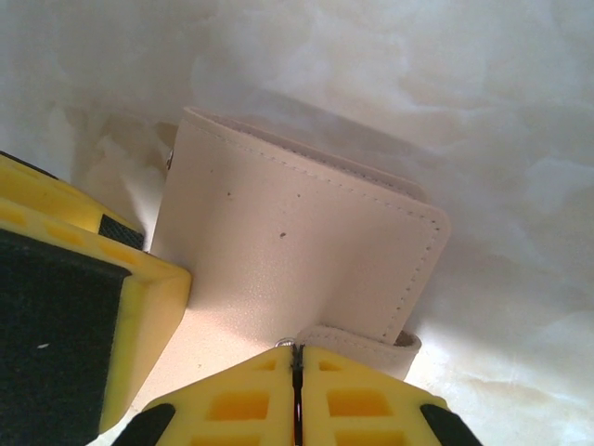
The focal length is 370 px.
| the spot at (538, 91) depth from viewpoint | 3 in. |
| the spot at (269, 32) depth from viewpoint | 4 in. |
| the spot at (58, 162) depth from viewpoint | 5 in. |
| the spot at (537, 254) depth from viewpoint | 4 in. |
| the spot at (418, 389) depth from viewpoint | 3 in. |
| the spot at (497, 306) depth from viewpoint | 4 in. |
